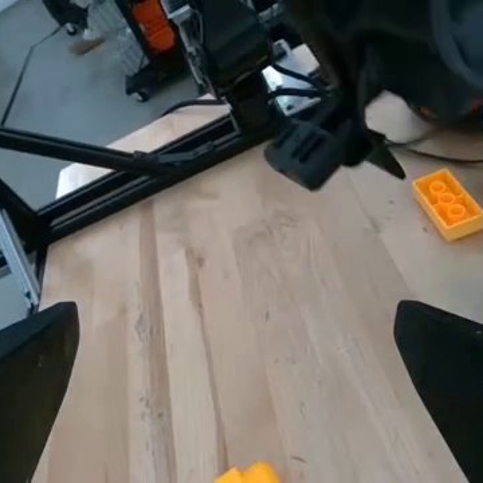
Planning a pinch grasp: is the orange block located at (x=458, y=216) narrower than the 3cm finger gap?
Answer: no
